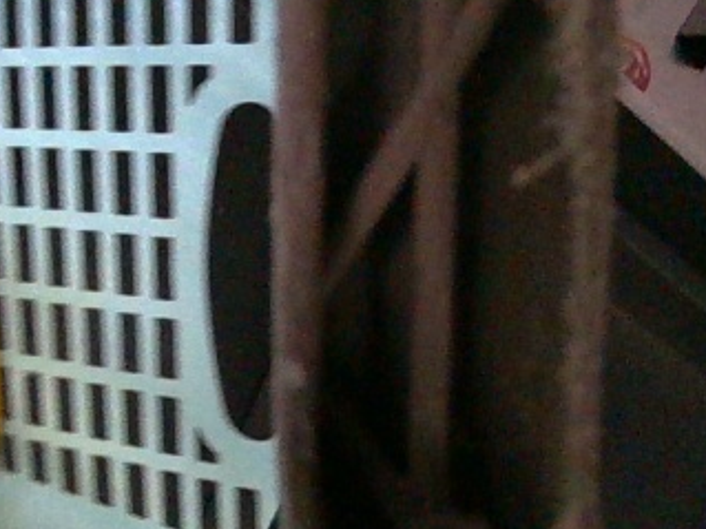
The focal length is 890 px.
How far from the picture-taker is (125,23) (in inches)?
10.08

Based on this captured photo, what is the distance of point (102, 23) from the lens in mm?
259

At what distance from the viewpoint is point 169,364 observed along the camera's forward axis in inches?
10.66

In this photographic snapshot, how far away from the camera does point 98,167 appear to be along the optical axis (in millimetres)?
267

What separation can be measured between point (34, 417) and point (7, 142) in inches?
3.71

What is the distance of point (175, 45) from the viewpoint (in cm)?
25.0

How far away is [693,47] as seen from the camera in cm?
101.4

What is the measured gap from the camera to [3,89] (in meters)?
0.280

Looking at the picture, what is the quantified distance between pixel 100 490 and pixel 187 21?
157 millimetres

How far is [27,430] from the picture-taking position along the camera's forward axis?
30.1cm

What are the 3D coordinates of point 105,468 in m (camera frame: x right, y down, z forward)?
(-0.084, 0.068, 0.292)

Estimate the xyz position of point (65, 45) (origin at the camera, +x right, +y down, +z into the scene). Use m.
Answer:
(-0.088, -0.067, 0.264)

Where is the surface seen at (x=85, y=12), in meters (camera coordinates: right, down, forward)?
(-0.081, -0.076, 0.261)

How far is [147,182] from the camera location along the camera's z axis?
26.2 centimetres
